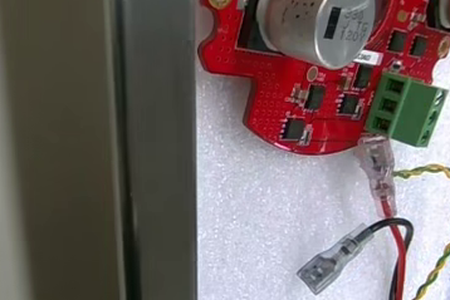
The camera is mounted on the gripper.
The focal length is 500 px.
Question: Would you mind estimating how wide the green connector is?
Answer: Best guess: 0.018 metres.

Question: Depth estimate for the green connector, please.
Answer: 0.143 metres.

